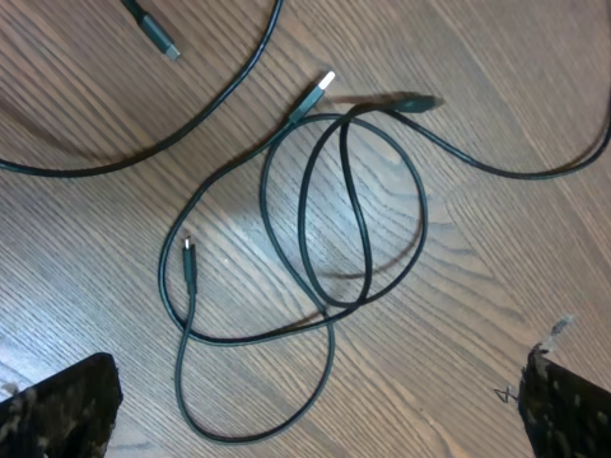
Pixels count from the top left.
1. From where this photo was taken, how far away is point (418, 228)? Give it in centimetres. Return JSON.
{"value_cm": 31.7}
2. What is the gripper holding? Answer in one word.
Nothing
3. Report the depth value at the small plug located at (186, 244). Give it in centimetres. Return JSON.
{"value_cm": 27.2}
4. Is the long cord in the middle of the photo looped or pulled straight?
Looped
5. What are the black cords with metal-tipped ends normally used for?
They are used to connect electronic devices for charging or transferring data.
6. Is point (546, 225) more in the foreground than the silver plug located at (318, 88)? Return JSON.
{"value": false}
